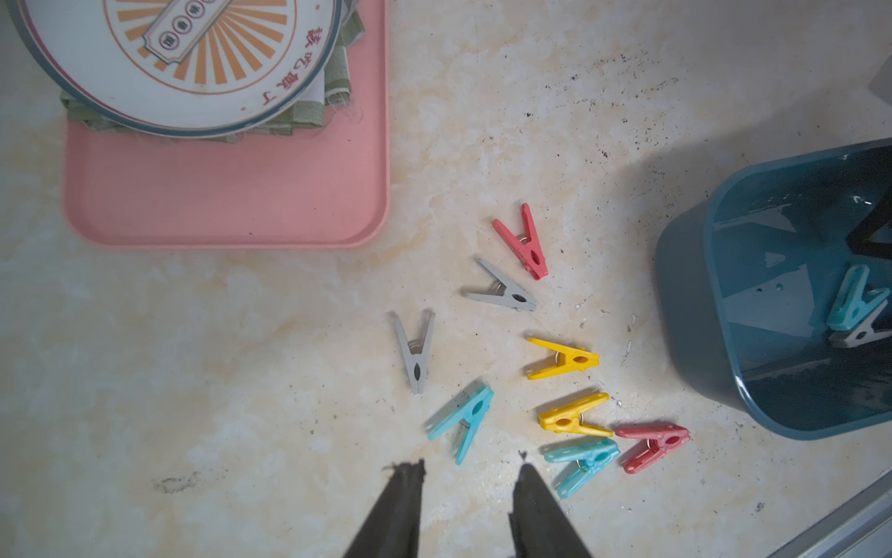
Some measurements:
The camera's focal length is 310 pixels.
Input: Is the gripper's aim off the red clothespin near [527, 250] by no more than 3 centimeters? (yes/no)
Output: no
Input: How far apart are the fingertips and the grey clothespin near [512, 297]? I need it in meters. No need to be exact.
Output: Around 0.15 meters, I'd say.
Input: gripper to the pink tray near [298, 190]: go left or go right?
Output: Left, I think.
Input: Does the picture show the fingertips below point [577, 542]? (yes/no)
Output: No.
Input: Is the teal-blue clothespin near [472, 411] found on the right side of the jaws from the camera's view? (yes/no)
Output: yes
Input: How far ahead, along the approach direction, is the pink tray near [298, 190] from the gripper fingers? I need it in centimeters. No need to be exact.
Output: It's 18 centimeters.
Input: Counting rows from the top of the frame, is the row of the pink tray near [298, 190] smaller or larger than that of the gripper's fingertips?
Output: The row number is smaller for the pink tray near [298, 190].
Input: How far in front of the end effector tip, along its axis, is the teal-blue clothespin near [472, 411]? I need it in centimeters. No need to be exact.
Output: Close to 11 centimeters.
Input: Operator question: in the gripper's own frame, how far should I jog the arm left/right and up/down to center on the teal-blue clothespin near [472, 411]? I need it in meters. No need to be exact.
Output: Move the gripper 0.01 meters to the right and 0.09 meters down.
